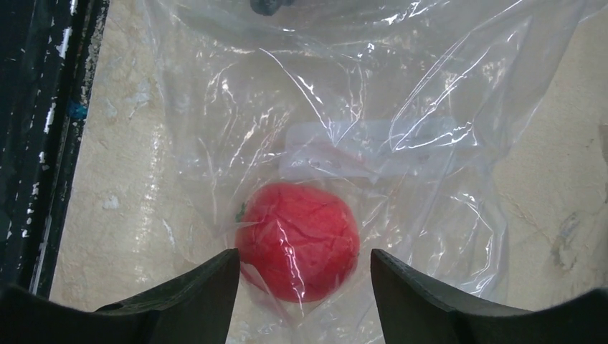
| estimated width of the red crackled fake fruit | 2.4 in |
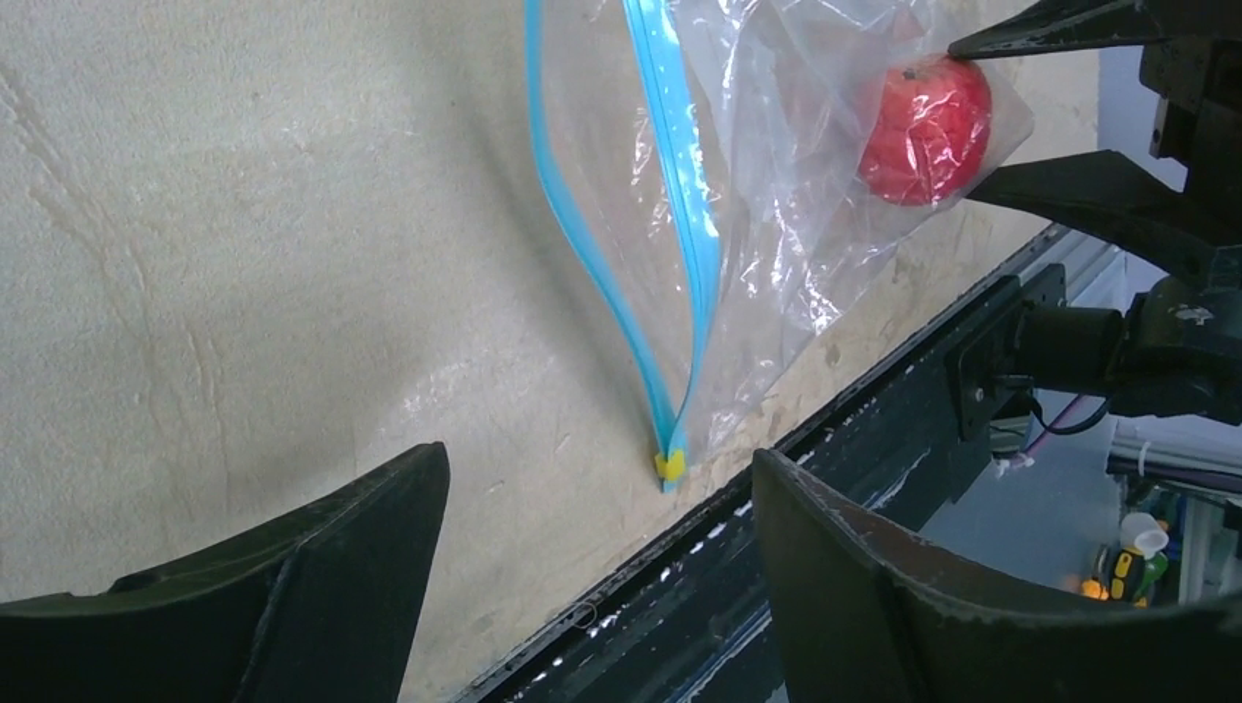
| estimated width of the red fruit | 2.1 in |
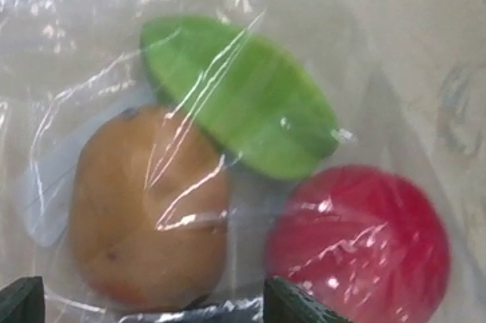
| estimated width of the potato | 2.4 in |
